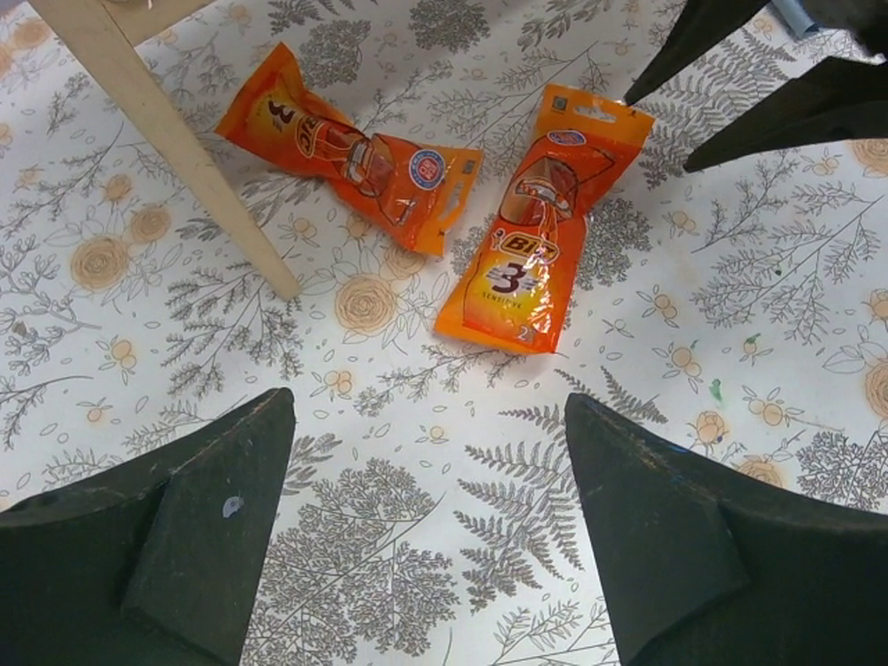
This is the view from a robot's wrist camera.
From the lens, the orange packet at <509, 299> is about 31.5 centimetres away.
To line up with the orange packet at <509, 299>, the gripper must shift right.
